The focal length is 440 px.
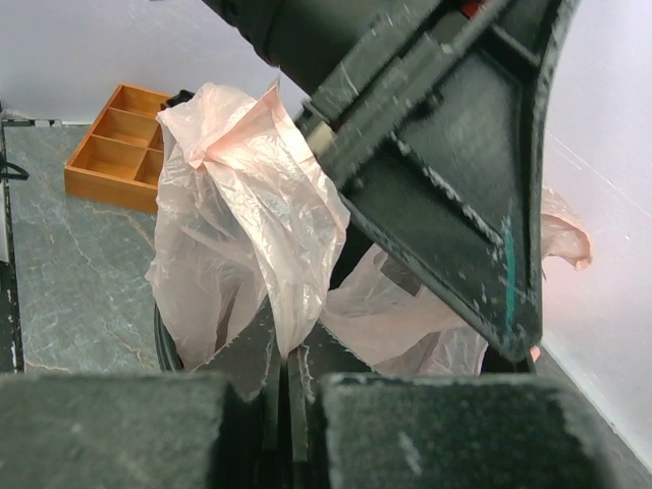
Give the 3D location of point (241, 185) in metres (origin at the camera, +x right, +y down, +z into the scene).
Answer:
(-0.020, -0.014, 0.102)

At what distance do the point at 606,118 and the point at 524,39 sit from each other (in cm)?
63.6

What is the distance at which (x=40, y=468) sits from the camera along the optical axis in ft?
0.092

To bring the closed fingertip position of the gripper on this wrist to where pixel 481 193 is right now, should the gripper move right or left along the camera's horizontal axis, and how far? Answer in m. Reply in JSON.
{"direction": "right", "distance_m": 0.058}

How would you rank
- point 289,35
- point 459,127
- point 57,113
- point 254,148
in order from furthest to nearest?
point 57,113 → point 289,35 → point 459,127 → point 254,148

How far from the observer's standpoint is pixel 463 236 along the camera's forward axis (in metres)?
0.132

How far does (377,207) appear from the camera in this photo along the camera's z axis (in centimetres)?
12.8

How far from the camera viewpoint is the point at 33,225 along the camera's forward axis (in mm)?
539

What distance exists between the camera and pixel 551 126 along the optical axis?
708 mm

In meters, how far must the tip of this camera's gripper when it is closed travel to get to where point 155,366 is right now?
0.387

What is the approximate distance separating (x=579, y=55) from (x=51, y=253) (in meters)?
0.777

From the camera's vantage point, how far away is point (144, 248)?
1.891 feet

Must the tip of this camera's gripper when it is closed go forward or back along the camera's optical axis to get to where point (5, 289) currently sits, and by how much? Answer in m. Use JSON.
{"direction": "forward", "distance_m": 0.318}

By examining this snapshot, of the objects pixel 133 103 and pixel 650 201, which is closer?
pixel 650 201

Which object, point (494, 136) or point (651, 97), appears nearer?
point (494, 136)

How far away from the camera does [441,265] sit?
0.132m

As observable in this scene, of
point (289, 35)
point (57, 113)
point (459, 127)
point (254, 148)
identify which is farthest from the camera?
point (57, 113)

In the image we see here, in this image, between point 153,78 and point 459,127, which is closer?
point 459,127

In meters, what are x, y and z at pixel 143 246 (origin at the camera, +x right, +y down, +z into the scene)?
(-0.249, 0.002, 0.579)

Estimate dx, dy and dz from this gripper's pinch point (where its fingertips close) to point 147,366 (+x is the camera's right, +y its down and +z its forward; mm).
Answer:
(-184, 117, 320)

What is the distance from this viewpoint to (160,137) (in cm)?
71.0

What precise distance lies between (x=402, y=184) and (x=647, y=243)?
0.640 meters

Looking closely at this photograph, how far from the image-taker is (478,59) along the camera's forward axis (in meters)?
0.125

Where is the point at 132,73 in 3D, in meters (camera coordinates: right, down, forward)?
(-0.345, -0.305, 0.759)

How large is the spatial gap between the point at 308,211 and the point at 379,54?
0.052 metres

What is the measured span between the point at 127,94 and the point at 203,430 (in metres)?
0.839

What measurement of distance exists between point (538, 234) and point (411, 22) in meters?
0.070
